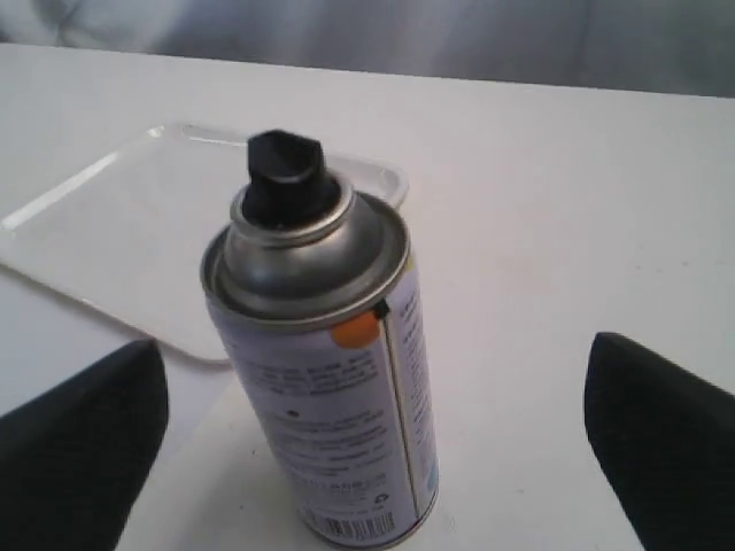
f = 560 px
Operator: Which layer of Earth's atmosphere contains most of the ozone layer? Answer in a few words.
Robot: The stratosphere
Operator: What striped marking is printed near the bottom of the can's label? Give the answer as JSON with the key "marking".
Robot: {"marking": "barcode"}
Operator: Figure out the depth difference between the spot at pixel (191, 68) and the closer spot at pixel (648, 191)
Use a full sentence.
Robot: Relative to the spot at pixel (648, 191), the spot at pixel (191, 68) is further back by 236 mm.
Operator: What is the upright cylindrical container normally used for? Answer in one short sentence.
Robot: It is normally used for spraying its contents out as a mist or fine stream.
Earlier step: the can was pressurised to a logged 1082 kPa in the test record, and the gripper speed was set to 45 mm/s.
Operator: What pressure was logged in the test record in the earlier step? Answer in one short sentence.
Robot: The logged pressure was 1082 kPa.
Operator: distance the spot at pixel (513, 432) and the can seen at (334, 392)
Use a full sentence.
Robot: The straight-line distance between the spot at pixel (513, 432) and the can seen at (334, 392) is 138 mm.
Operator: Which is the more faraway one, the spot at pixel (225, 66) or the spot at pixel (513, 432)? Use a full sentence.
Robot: Between the spot at pixel (225, 66) and the spot at pixel (513, 432), the greater distance from the camera belongs to the spot at pixel (225, 66).
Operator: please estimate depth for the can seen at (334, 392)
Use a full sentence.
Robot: Along the camera's viewing axis, the can seen at (334, 392) is 150 mm out.
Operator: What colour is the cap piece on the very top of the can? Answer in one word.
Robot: Black
